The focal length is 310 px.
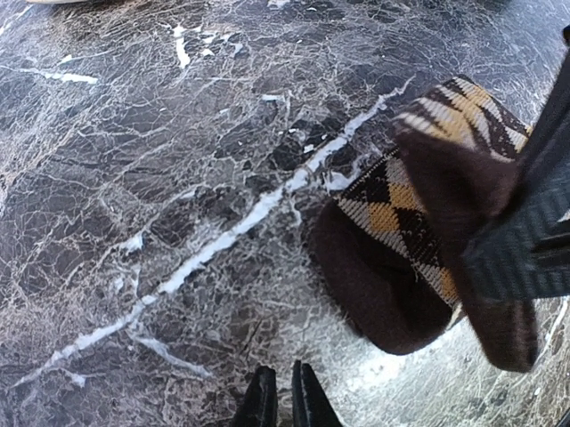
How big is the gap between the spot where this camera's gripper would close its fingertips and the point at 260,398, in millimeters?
25

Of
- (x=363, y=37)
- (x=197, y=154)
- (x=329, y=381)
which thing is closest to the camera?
(x=329, y=381)

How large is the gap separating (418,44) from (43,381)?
288 millimetres

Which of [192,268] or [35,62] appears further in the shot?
[35,62]

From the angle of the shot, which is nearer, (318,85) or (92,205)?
(92,205)

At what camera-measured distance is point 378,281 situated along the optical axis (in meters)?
0.12

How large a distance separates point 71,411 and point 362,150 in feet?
0.62

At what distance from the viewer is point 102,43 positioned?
0.15 m

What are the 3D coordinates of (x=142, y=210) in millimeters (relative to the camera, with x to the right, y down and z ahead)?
(-60, -2, 127)

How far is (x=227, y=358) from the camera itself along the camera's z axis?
0.371 feet

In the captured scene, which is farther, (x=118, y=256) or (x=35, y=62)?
(x=35, y=62)

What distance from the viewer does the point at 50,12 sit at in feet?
0.54

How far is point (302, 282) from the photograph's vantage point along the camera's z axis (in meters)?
0.12

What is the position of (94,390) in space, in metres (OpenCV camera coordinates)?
(-0.082, 0.079, 0.104)

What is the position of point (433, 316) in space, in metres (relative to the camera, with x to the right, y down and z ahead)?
(0.062, 0.041, 0.107)

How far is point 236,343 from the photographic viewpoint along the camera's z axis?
115 mm

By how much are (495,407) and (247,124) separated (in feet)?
0.64

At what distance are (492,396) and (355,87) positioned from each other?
0.18m

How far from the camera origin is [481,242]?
0.204 ft

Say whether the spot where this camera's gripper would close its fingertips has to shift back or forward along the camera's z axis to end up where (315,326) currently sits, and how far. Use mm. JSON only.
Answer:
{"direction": "forward", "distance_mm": 26}

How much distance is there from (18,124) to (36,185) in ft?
0.17

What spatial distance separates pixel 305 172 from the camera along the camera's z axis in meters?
0.14

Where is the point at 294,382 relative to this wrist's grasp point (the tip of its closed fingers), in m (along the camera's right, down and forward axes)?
(0.004, 0.013, 0.016)

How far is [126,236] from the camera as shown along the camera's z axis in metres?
0.12

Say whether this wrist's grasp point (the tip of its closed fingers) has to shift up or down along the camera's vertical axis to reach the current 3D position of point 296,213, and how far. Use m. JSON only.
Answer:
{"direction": "up", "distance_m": 0.054}

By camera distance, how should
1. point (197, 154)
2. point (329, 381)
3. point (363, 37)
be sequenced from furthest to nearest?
1. point (363, 37)
2. point (197, 154)
3. point (329, 381)

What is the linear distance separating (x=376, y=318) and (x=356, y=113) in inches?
3.85
